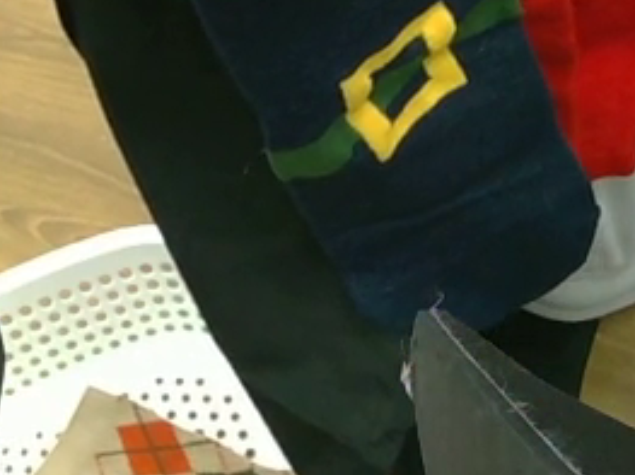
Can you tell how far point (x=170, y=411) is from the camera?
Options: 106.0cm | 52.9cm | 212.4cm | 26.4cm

52.9cm

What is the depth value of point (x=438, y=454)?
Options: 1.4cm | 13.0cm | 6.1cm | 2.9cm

13.0cm

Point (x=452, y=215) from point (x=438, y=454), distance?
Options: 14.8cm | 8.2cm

14.8cm

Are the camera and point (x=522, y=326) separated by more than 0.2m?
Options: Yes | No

Yes

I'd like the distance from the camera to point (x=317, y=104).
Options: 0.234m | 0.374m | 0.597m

0.234m

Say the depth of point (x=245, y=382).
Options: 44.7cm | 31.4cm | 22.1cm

31.4cm

